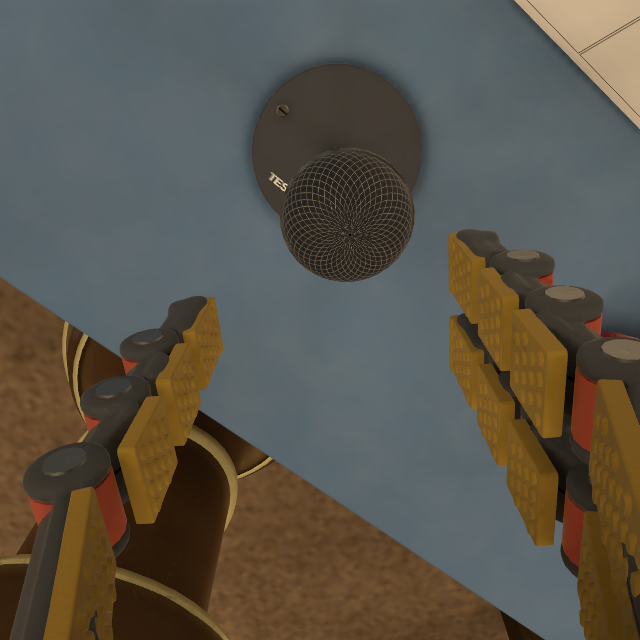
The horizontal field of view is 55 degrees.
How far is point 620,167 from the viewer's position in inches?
15.90

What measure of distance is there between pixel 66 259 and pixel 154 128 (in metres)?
0.114

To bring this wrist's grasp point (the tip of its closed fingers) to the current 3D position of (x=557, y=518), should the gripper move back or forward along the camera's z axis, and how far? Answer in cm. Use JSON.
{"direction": "back", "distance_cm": 4.2}

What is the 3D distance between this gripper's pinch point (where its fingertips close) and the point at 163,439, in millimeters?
58

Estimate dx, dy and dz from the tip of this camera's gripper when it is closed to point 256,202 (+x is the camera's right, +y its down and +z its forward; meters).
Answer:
(-0.047, -0.085, 0.245)

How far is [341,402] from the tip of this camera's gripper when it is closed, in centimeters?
31.3

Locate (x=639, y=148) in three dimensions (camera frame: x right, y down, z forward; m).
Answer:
(0.209, -0.112, 0.399)

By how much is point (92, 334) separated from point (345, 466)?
8.82 inches

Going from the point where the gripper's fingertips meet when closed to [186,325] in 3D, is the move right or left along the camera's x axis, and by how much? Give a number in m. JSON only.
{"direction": "left", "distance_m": 0.040}

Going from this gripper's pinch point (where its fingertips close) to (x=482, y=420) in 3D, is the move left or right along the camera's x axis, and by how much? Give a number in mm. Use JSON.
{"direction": "right", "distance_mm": 37}

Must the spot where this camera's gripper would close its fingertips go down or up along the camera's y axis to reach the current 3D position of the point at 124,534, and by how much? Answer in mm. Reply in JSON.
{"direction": "down", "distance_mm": 35}

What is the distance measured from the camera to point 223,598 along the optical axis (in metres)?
1.646

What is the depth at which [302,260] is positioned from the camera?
238mm

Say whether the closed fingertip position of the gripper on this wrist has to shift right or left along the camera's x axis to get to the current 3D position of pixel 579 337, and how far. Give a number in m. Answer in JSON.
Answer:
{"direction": "right", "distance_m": 0.043}

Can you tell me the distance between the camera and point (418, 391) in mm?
472

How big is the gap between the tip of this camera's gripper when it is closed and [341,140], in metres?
0.241

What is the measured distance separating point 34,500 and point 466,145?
1.173 feet

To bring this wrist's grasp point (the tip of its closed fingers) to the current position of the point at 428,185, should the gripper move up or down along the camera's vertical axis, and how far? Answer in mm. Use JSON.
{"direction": "up", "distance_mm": 95}

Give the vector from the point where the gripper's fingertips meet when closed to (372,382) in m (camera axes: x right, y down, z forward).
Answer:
(0.036, 0.043, 0.300)

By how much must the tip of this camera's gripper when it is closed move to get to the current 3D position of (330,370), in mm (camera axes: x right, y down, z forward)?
(4, 33, 296)
